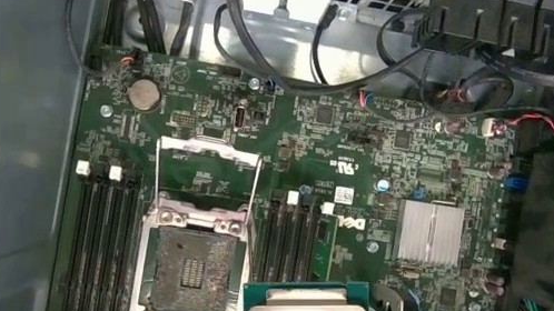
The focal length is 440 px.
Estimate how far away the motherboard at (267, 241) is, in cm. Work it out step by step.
Real size ≈ 30.5 cm
Endpoints: (60, 234), (495, 249)
Apparent size = √((495 - 60)² + (249 - 234)²) = 435 px
Distance from the camera = focal length × real size / apparent size = 440 × 30.5 / 435 = 30.9 cm
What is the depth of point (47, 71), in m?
0.243
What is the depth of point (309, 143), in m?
0.308
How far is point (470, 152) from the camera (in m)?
0.319
